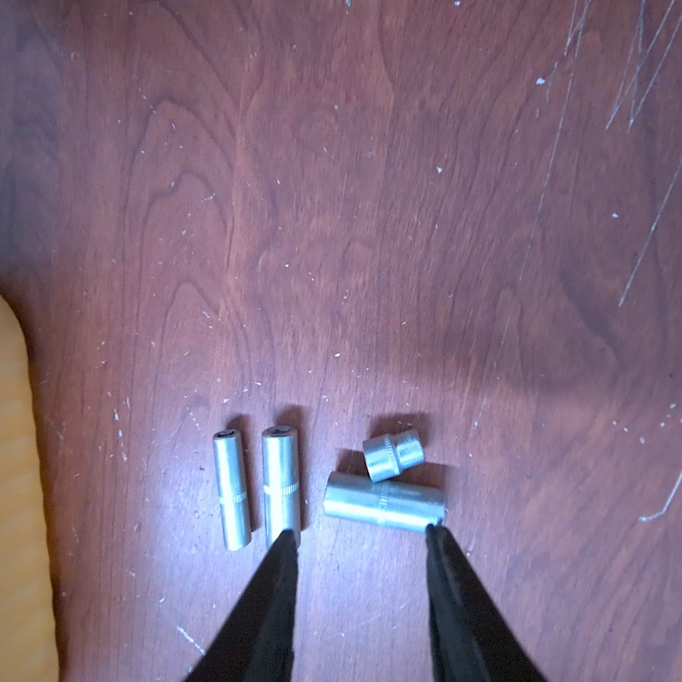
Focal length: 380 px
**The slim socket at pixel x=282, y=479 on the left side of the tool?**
yes

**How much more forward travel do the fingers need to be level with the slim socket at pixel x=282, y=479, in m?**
approx. 0.052 metres

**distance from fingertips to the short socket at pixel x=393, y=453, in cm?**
approx. 5.3 centimetres

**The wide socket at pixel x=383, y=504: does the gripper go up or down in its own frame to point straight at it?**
down

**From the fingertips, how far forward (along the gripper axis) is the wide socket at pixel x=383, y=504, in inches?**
approx. 1.7 inches

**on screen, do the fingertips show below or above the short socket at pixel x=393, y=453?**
below

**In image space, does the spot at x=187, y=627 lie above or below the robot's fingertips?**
below

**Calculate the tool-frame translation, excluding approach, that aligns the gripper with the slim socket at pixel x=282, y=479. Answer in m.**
0.037 metres left, then 0.030 metres down

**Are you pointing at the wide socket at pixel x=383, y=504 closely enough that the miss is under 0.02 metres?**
no

